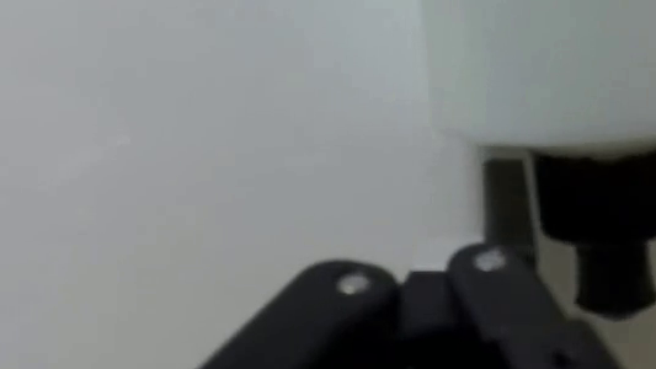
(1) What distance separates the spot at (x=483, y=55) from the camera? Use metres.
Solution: 0.147 m.
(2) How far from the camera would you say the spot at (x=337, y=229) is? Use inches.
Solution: 7.3 in.
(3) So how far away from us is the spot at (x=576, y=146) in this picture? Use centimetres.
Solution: 14.3 cm.
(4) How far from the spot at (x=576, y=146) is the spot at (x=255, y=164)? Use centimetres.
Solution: 6.5 cm.
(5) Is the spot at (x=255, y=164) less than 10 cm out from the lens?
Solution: No.
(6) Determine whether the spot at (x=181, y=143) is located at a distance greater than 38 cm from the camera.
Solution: No.
